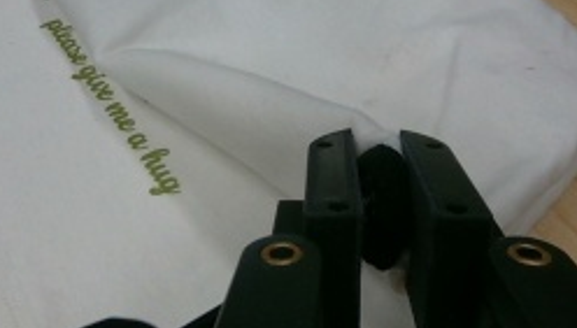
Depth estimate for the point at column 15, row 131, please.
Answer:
17.4 cm
